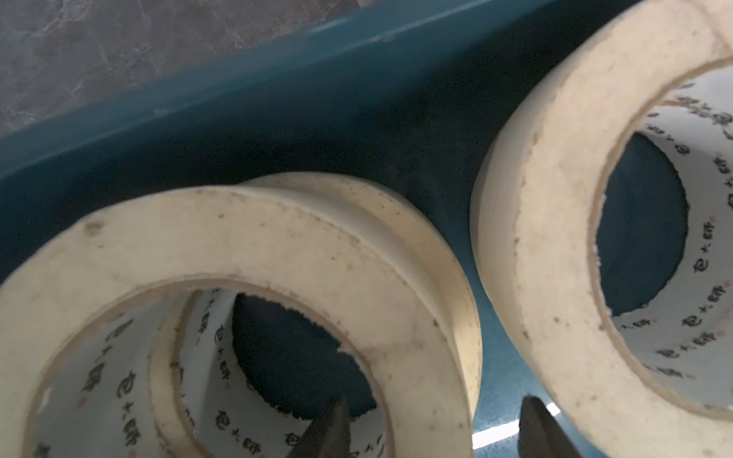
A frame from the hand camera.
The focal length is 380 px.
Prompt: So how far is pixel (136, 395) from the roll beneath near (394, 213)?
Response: about 8.8 centimetres

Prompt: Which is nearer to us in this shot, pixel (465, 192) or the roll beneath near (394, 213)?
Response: the roll beneath near (394, 213)

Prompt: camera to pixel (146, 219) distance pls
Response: about 8.6 centimetres

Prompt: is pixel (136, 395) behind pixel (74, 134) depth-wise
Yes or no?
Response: yes

